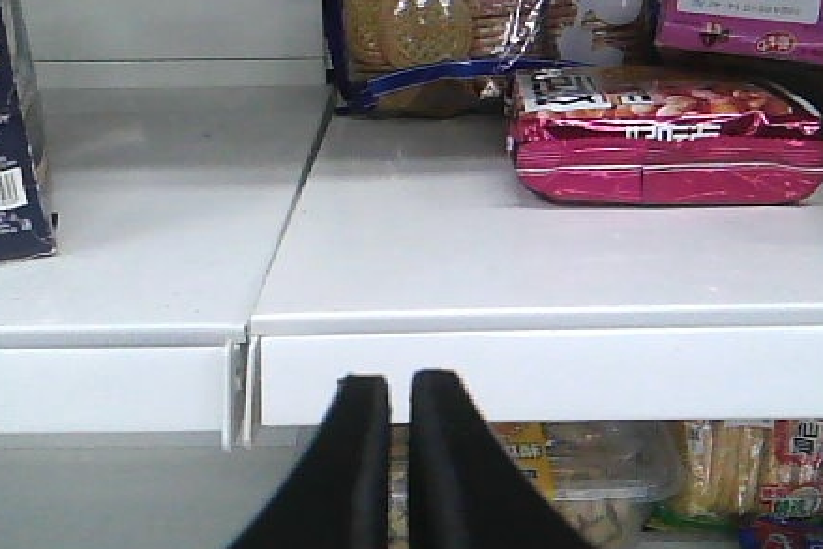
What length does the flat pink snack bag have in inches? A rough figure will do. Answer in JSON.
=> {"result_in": 5}
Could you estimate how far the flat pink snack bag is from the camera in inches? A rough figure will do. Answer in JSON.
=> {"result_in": 14}
